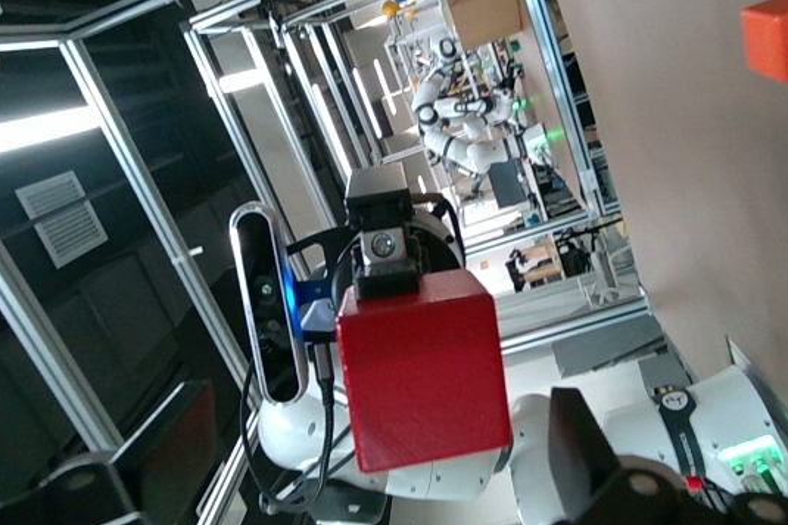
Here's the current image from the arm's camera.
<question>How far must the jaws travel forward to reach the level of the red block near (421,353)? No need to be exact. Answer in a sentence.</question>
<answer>In the pointing direction, the distance still to close between the jaws and the red block near (421,353) is 4 in.</answer>
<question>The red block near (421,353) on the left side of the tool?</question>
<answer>no</answer>
